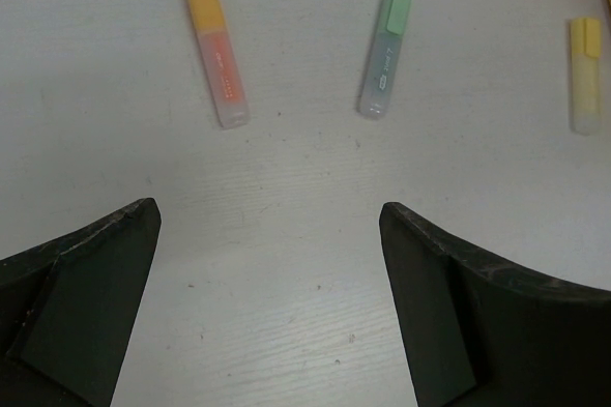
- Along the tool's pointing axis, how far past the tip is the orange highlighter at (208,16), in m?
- about 0.203 m
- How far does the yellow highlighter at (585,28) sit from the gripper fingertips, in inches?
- about 16.2 in
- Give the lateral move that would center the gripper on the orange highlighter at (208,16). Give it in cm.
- left 5.3 cm
